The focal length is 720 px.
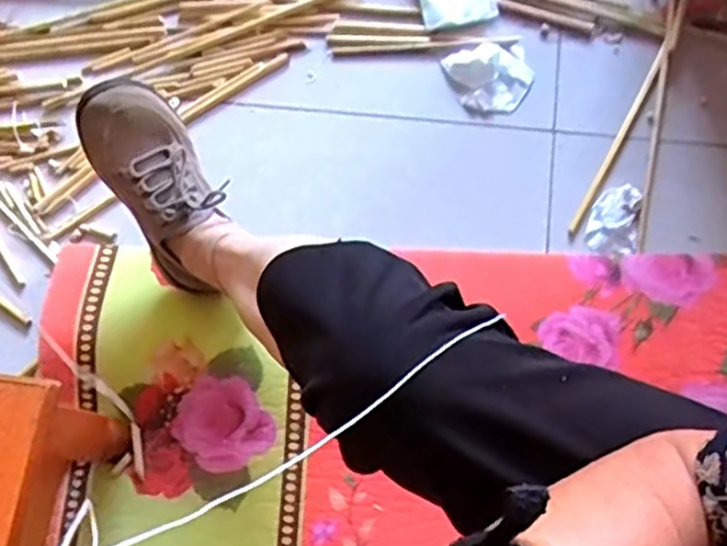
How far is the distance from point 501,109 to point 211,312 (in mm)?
414

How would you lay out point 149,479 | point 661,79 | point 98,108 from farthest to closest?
point 661,79
point 149,479
point 98,108

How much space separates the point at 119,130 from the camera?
647mm

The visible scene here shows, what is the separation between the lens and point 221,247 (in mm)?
644

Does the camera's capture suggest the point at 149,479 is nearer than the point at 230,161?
Yes

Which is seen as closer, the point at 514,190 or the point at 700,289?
the point at 700,289

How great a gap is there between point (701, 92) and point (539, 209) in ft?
0.90

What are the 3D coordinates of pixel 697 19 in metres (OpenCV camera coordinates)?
(0.462, -0.350, 0.991)

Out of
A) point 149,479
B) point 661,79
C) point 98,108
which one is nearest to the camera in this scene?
point 98,108

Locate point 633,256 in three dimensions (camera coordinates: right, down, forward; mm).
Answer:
(300, -18, 791)

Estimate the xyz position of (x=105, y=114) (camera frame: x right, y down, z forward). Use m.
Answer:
(-0.225, -0.138, 0.639)

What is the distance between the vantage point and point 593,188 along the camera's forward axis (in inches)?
35.26

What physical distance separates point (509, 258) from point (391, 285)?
1.358ft

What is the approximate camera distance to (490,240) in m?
0.96

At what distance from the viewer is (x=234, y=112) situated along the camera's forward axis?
2.854 ft

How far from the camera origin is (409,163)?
895 millimetres

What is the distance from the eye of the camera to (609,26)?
92.9 centimetres

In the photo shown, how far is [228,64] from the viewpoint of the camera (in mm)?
877

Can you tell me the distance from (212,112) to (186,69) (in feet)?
0.21

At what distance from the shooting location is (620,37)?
91.2 centimetres

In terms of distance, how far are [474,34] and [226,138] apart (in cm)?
32.5

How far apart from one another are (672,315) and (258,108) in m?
0.53
